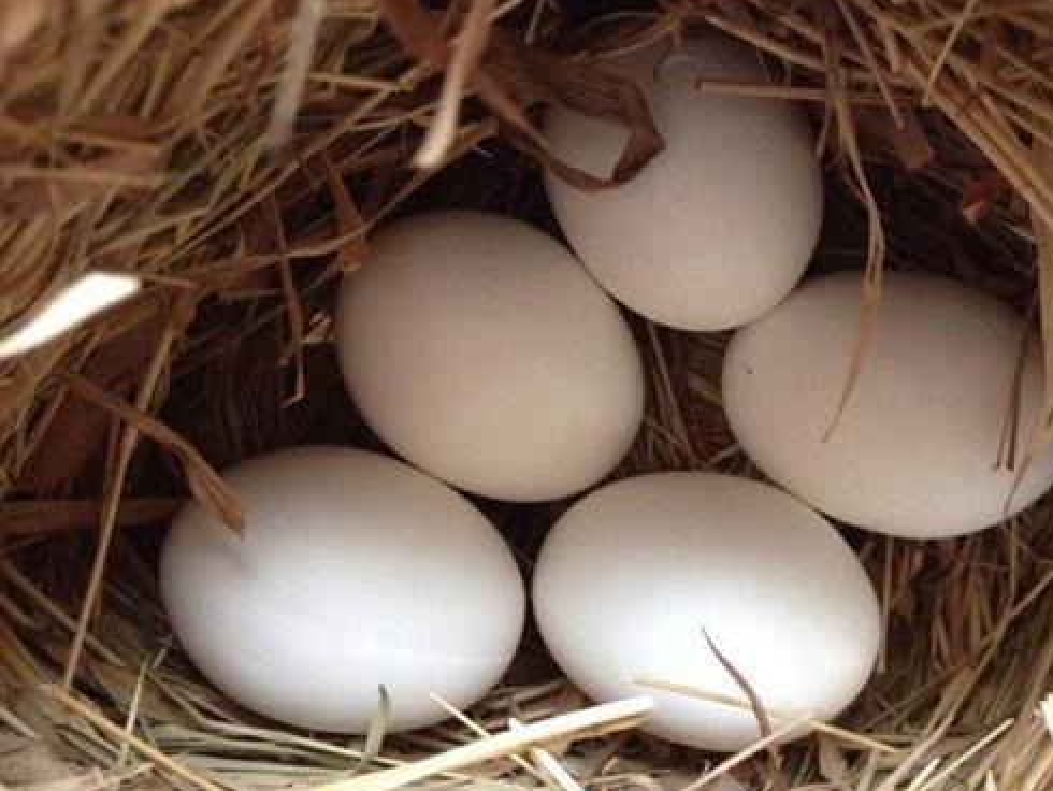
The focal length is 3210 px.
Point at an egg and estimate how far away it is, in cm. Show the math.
Pixel: (344, 594)
Opposite edges: (164, 568), (521, 615)
Span in pixels = √((521 − 164)² + (615 − 568)²) = 360 px
Physical span ≈ 5.4 cm
Distance = focal length × physical span / span in pixels = 3210 × 5.4 / 360 = 48.1 cm
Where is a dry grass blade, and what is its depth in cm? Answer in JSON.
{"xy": [770, 755], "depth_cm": 48.7}
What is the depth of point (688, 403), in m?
0.534
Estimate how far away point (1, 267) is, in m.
0.414
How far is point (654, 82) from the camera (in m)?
0.479
